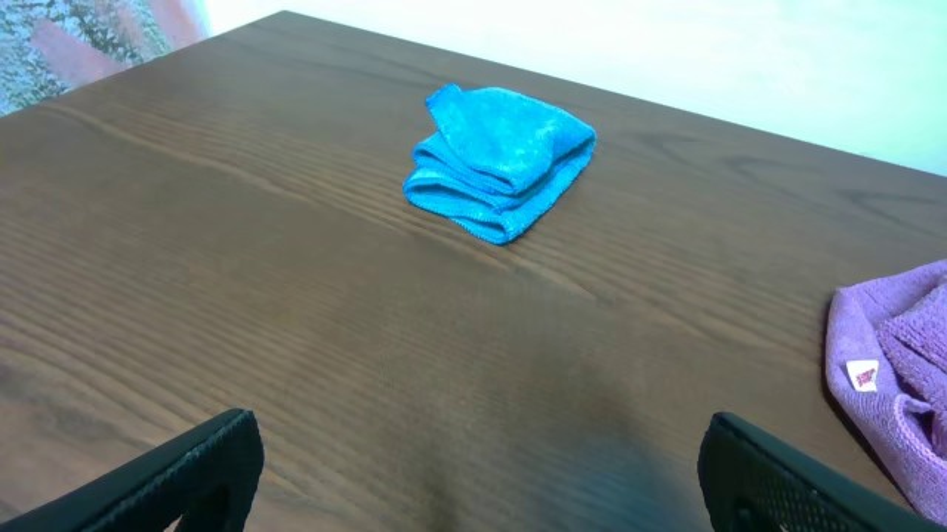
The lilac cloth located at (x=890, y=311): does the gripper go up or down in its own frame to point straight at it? down
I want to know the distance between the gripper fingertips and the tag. roughly 30.5 centimetres
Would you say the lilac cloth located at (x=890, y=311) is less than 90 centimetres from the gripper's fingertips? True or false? true
